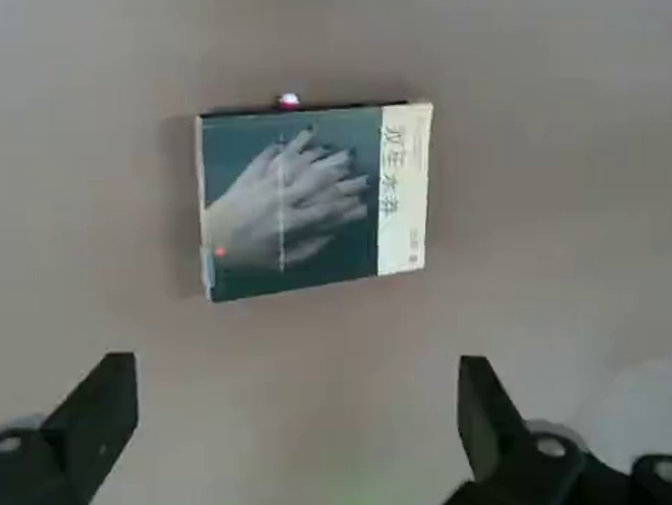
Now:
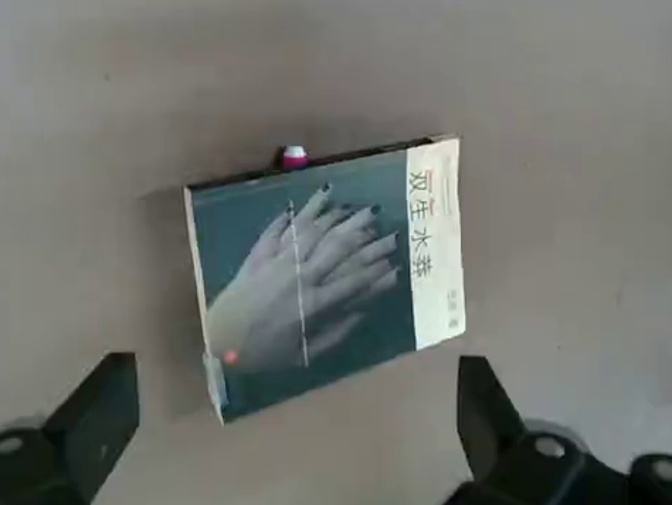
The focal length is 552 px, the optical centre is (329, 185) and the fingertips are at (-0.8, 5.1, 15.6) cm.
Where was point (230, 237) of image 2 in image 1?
[227, 158]
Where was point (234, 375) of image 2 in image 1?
[220, 268]
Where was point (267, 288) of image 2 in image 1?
[253, 203]
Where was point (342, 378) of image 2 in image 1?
[312, 286]
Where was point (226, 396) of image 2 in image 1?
[214, 282]
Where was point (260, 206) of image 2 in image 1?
[255, 136]
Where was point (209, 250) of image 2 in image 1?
[210, 166]
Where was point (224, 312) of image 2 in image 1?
[217, 217]
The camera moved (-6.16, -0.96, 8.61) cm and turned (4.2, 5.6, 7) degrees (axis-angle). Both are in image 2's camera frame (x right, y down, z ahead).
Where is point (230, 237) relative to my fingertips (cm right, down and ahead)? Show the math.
Match in image 1: (227, 158)
Lens distortion: small
Corrected for the turn = (227, 158) rotated by (-4.2, -5.6, -7) degrees = (170, 215)
Disparity in x = 170 − 230 = -60 px
Pixels from centre = 170 − 329 = -159 px
Depth = (focal length × move right − pixels from centre × move ahead) ÷ disparity = (552 × (-6.16) − (-159) × 8.61) ÷ (-60) = (-3400.32 − (-1368.99)) ÷ (-60) = -2031.33 ÷ (-60) = 33.9 cm
Right of the camera = (x − centre x) × depth ÷ focal length = (230 − 329) × 33.9 ÷ 552 = -6.1 cm
Down from the camera = (y − centre y) × depth ÷ focal length = (237 − 185) × 33.9 ÷ 552 = 3.2 cm
Offset = (right, down, depth) − fingertips = (-6.1, 3.2, 33.9) − (-0.8, 5.1, 15.6) = (-5.3, -1.9, 18.3) cm
If I closed now, would that point be between the fingertips? no
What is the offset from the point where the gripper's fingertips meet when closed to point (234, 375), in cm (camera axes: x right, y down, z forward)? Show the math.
Match in image 1: (220, 268)
Lens distortion: small
Corrected for the turn = (220, 268) rotated by (-4.2, -5.6, -7) degrees = (175, 329)
Disparity in x = 175 − 234 = -59 px
Pixels from centre = 175 − 329 = -154 px
Depth = (focal length × move right − pixels from centre × move ahead) ÷ disparity = (552 × (-6.16) − (-154) × 8.61) ÷ (-59) = (-3400.32 − (-1325.94)) ÷ (-59) = -2074.38 ÷ (-59) = 35.2 cm
Right of the camera = (x − centre x) × depth ÷ focal length = (234 − 329) × 35.2 ÷ 552 = -6.1 cm
Down from the camera = (y − centre y) × depth ÷ focal length = (375 − 185) × 35.2 ÷ 552 = 12.1 cm
Offset = (right, down, depth) − fingertips = (-6.1, 12.1, 35.2) − (-0.8, 5.1, 15.6) = (-5.3, 7.0, 19.6) cm
If I closed now, would that point be between the fingertips? no
